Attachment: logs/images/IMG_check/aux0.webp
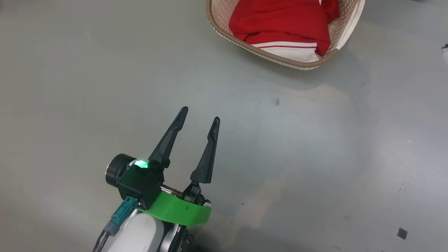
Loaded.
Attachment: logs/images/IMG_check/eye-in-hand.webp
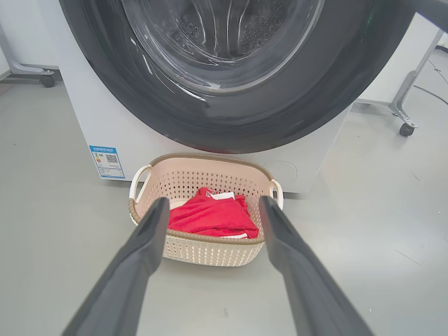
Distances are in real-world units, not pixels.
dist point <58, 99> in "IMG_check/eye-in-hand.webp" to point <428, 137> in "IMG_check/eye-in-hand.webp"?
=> 161.4 centimetres
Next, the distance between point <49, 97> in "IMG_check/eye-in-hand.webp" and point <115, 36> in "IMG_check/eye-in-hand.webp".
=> 75.4 centimetres
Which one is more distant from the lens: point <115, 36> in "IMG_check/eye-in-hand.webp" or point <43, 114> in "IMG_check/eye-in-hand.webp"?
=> point <43, 114> in "IMG_check/eye-in-hand.webp"
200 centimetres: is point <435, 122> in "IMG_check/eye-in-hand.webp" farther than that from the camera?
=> no
